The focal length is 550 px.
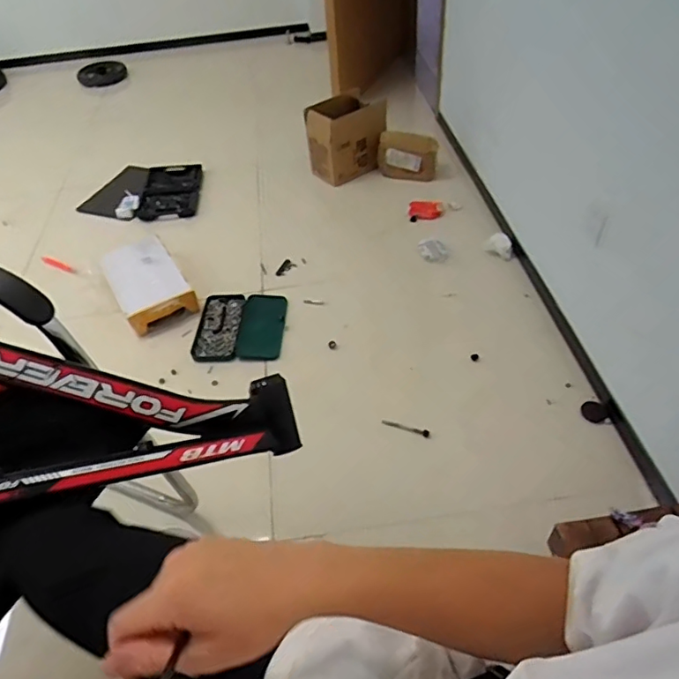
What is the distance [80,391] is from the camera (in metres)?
0.732

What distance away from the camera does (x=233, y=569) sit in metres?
0.353

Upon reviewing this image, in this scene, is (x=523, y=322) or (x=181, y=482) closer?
(x=181, y=482)

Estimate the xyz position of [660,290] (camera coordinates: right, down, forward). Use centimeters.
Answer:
(49.2, -7.5, 84.0)

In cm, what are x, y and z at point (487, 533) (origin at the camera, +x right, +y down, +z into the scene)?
(29.4, 38.5, 109.0)

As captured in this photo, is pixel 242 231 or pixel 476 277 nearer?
pixel 476 277

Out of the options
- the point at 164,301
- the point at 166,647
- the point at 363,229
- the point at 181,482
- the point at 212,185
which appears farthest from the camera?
the point at 212,185

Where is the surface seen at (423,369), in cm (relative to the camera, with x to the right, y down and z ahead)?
(21.4, 7.5, 139.0)

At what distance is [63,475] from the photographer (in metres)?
0.711

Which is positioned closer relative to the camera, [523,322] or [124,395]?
[124,395]

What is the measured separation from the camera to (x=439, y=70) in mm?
2088

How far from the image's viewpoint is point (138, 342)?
1505 millimetres

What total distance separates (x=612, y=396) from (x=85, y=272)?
1528mm

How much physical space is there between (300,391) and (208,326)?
387mm

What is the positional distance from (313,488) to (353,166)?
46.39 inches

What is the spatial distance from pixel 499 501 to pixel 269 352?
0.678 metres

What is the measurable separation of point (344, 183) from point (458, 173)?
1.297 feet

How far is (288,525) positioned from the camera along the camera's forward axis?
114.3 cm

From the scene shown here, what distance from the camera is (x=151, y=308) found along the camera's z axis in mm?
1522

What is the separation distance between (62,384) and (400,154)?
1427 mm

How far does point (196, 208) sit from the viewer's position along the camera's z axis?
1917mm

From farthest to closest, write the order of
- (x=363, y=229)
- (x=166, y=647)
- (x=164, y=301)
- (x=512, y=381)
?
(x=363, y=229)
(x=164, y=301)
(x=512, y=381)
(x=166, y=647)

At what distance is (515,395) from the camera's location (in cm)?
131.9
